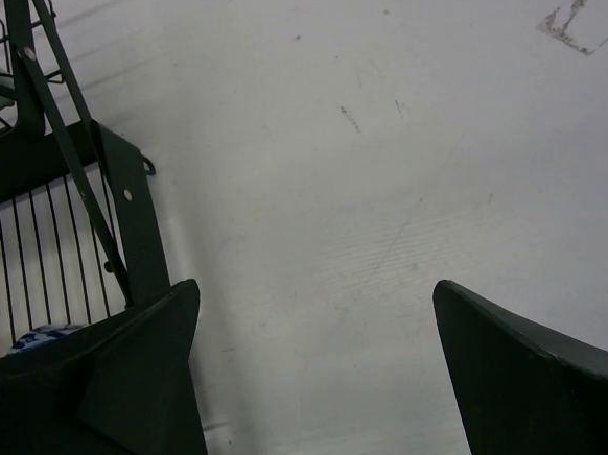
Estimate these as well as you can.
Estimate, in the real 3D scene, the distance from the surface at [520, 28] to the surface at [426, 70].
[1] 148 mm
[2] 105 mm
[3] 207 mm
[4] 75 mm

4

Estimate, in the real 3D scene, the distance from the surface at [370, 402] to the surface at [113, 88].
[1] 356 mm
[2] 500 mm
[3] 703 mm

1

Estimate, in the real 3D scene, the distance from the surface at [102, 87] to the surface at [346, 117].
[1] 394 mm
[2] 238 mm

2

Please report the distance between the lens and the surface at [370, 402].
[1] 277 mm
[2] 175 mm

1

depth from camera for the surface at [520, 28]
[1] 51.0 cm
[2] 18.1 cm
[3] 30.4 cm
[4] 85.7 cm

3

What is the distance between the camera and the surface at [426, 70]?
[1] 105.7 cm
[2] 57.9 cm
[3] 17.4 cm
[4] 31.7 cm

4

